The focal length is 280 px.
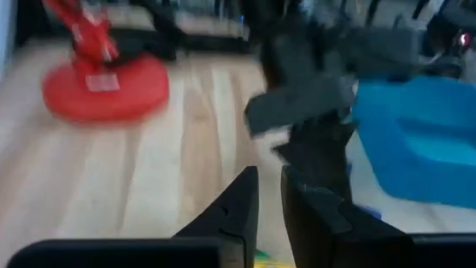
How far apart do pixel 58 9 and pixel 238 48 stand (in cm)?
28.0

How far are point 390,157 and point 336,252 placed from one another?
26.6cm

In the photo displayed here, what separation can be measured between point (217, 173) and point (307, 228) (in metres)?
0.21

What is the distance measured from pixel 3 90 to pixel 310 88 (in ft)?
1.24

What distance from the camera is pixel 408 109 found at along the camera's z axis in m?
0.42

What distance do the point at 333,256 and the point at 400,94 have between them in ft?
1.36

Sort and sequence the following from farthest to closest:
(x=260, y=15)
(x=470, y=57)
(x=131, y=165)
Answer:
(x=470, y=57) → (x=131, y=165) → (x=260, y=15)

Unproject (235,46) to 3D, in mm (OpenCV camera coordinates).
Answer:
(-3, -157, 503)

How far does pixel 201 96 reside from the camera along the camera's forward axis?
1.291 feet

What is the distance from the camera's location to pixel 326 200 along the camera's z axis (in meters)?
0.07

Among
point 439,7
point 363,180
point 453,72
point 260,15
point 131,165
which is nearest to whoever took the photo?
point 260,15

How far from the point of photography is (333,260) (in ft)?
0.20

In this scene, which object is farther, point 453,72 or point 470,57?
point 470,57

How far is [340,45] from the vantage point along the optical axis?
0.646ft

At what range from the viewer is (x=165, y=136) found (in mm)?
320

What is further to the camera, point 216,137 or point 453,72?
point 453,72

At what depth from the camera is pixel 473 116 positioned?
0.42 m

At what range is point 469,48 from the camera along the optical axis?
280.6 centimetres

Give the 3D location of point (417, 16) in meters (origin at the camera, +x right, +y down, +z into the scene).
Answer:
(2.638, -1.720, 3.965)

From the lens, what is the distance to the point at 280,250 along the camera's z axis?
23.0cm

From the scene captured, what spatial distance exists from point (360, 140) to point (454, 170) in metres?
0.12

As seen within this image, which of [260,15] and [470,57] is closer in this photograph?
[260,15]

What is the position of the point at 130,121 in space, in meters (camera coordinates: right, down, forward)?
(-0.126, -0.014, 0.330)
